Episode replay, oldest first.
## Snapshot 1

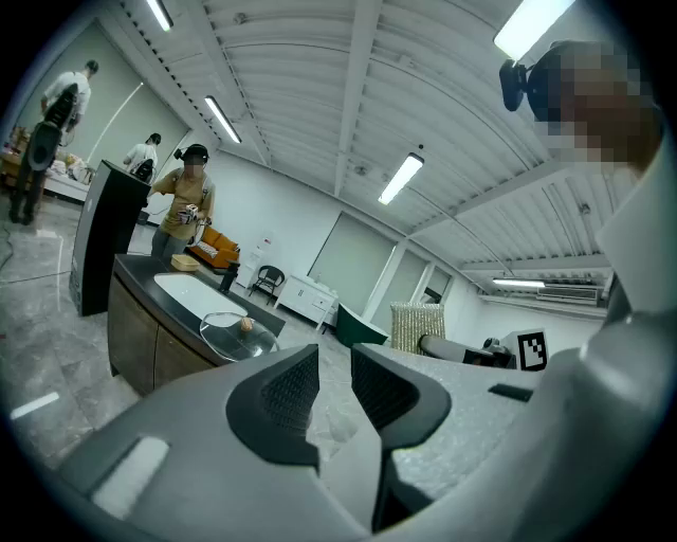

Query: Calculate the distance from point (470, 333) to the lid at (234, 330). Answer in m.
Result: 5.78m
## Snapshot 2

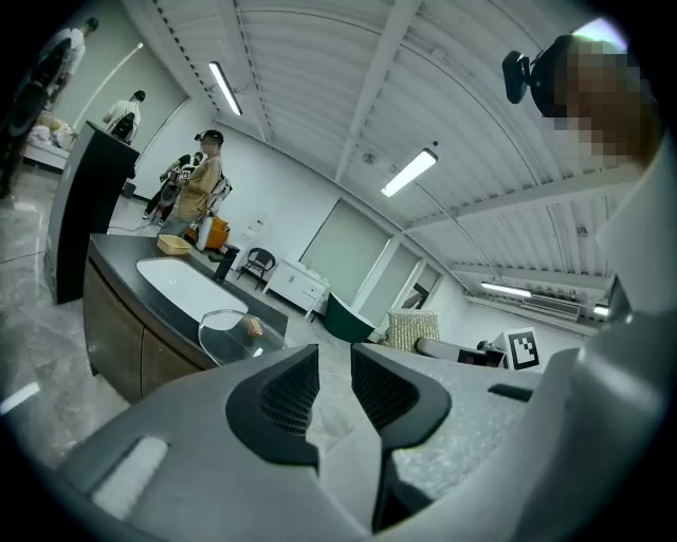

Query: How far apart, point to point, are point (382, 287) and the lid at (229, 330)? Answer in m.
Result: 3.76m
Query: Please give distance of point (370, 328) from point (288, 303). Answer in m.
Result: 1.79m
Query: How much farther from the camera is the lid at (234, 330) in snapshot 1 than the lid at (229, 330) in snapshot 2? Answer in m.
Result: 0.10m
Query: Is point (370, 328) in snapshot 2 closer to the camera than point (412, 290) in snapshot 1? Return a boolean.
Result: true
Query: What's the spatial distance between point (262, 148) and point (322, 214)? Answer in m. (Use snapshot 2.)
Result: 2.25m
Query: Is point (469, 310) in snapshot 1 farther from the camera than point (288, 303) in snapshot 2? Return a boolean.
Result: true
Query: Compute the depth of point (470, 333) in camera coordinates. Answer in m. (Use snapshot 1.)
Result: 3.78m
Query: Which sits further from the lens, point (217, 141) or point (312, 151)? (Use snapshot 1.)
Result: point (217, 141)
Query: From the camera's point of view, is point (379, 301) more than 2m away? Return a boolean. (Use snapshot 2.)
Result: true
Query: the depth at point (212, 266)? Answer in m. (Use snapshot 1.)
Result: 3.02m
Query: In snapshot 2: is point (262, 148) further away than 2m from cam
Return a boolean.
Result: true
